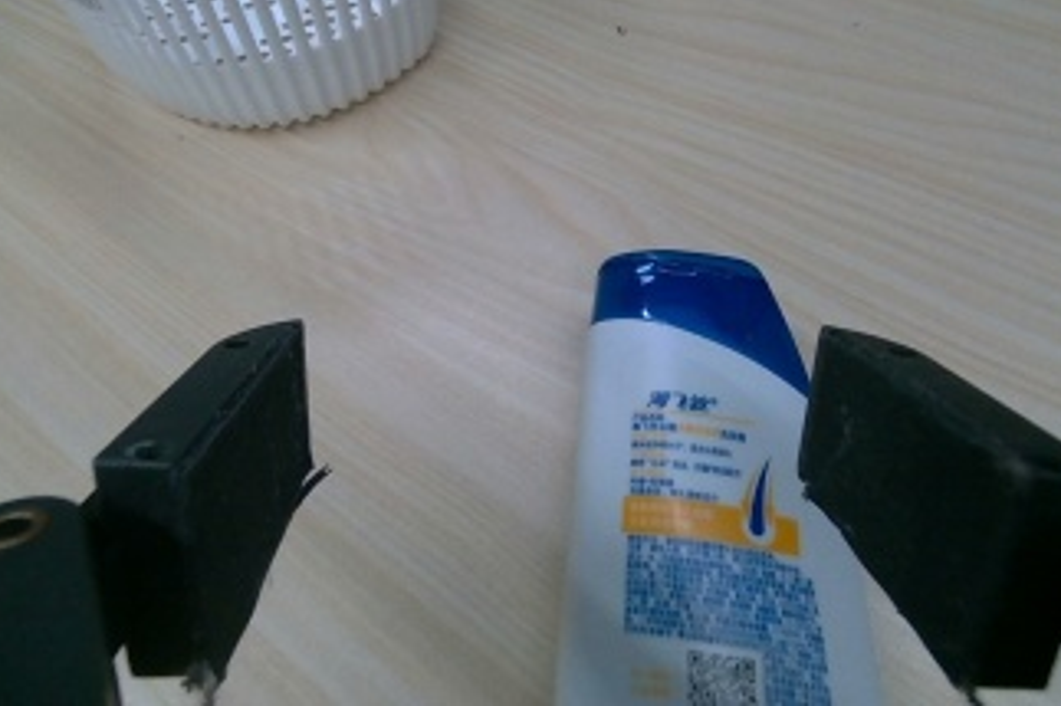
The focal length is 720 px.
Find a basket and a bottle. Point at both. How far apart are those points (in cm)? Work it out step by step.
Basket: pixel (257, 18), depth ≈ 21.5 cm
Bottle: pixel (714, 602), depth ≈ 13.1 cm
Difference across the image ≈ 18.0 cm
Depth difference = 21.5 - 13.1 = 8.4 cm
Distance = sqrt(difference across the image^2 + depth difference^2) = sqrt(18.0^2 + 8.4^2) = 19.9 cm
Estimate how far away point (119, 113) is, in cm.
26.8
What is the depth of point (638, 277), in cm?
17.1
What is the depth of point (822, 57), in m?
0.258
